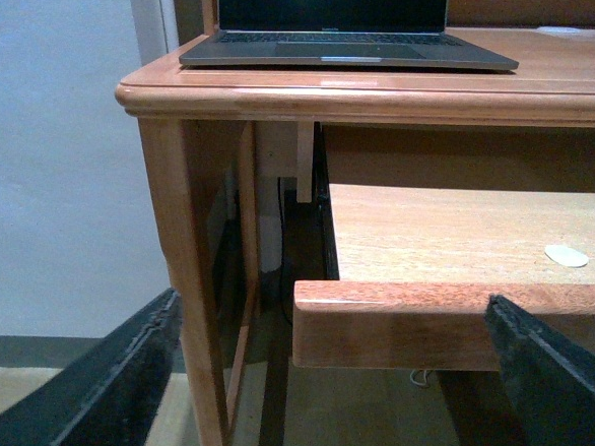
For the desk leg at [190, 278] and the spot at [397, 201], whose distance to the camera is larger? The desk leg at [190, 278].
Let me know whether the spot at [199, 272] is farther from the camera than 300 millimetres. Yes.
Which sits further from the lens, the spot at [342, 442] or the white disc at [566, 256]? The spot at [342, 442].
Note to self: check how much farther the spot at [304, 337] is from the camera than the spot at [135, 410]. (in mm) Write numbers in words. One hundred twenty-two millimetres.
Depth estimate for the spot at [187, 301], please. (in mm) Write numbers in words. Four hundred twenty-nine millimetres.
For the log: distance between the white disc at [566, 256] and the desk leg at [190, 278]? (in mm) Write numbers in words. Three hundred twenty-three millimetres.
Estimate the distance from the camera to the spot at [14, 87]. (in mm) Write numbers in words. Five hundred eighty-six millimetres.
